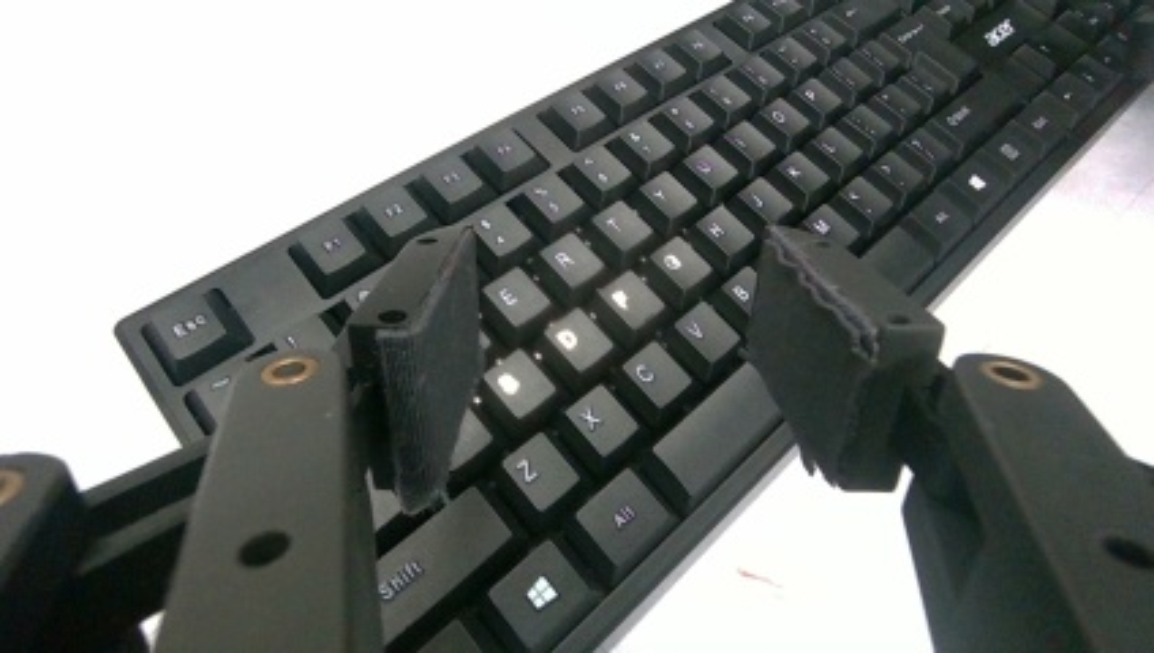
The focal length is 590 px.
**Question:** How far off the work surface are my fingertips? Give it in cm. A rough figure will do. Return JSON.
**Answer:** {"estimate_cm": 6}

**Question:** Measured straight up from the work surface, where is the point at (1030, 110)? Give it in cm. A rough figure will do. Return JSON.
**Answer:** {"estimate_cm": 2}

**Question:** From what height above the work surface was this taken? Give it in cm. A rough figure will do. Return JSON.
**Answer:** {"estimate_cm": 15}

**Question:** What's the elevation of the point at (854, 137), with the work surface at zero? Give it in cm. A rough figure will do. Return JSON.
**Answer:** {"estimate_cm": 2}

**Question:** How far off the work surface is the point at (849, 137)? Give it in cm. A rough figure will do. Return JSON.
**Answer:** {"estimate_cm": 2}

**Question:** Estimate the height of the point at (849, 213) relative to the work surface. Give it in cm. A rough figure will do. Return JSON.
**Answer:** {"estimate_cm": 2}

